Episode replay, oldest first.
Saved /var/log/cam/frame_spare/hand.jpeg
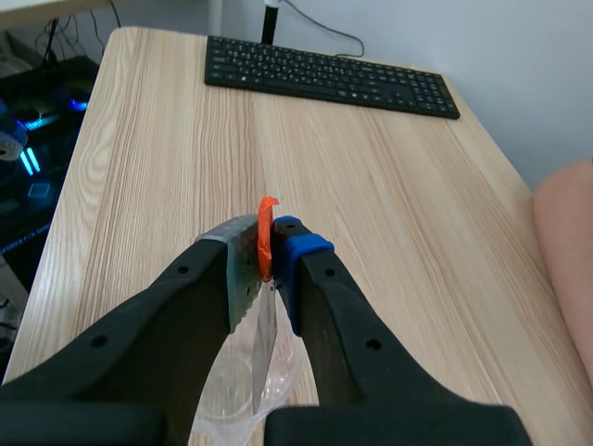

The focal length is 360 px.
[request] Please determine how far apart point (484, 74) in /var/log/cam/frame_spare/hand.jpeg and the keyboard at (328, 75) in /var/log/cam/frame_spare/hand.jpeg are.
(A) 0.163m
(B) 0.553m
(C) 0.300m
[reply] C
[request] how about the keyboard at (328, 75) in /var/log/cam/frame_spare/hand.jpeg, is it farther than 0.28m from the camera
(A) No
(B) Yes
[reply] B
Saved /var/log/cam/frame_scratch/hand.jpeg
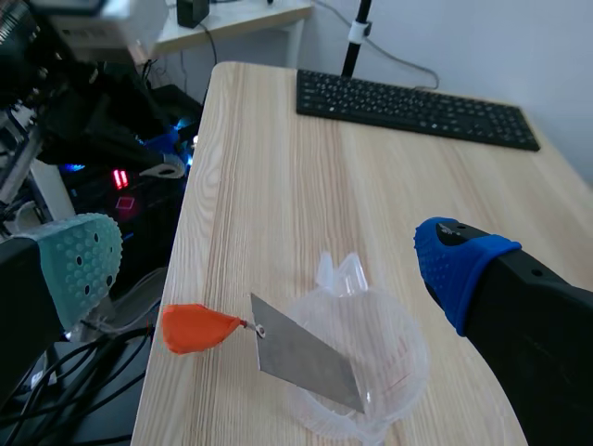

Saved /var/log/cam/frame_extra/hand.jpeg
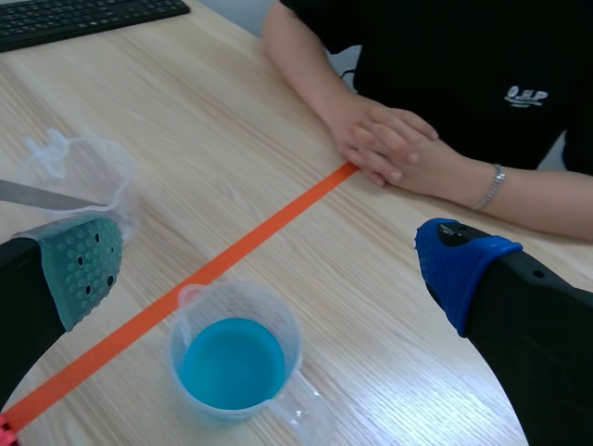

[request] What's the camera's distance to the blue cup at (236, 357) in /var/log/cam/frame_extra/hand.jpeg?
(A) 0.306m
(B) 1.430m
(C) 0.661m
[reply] A
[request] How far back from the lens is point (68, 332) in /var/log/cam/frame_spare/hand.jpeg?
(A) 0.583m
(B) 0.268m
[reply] B
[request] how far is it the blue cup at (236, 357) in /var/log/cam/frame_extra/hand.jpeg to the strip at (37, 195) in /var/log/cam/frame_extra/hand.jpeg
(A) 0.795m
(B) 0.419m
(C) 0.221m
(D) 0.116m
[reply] C
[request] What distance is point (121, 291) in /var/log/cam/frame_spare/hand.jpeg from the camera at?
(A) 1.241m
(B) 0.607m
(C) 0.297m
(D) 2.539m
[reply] C
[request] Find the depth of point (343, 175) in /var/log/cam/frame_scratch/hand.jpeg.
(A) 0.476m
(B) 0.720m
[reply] A
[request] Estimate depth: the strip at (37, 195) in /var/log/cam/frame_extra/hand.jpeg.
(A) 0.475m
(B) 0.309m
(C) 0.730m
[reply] B
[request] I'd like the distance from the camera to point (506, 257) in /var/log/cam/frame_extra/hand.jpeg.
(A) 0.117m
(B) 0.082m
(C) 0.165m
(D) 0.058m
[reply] B
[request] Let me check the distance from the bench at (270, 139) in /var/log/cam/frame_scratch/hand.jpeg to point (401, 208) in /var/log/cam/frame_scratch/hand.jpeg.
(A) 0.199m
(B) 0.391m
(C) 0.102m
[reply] A
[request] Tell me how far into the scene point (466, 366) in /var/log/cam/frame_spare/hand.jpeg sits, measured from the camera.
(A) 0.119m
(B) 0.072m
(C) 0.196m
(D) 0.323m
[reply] D
